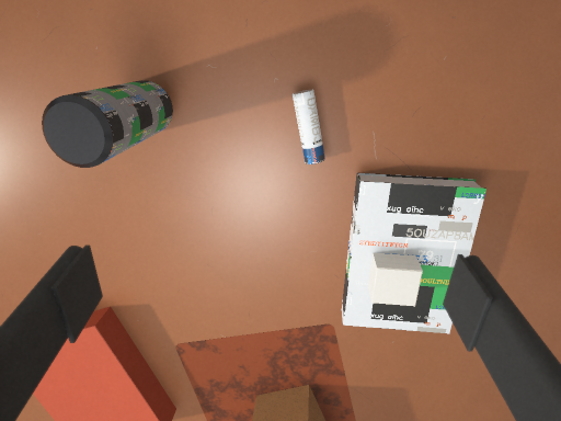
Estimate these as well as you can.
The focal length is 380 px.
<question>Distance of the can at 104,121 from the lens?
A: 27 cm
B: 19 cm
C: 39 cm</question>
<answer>A</answer>
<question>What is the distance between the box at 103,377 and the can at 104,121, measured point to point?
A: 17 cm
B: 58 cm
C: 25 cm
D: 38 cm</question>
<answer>D</answer>
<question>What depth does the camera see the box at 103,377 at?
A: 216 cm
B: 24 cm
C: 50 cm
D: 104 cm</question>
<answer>C</answer>
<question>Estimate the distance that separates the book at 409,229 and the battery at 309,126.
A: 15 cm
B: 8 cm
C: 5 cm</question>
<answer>A</answer>
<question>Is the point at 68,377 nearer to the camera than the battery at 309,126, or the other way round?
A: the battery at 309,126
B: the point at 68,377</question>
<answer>A</answer>
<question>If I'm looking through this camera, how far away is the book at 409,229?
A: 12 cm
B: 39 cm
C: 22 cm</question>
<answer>B</answer>
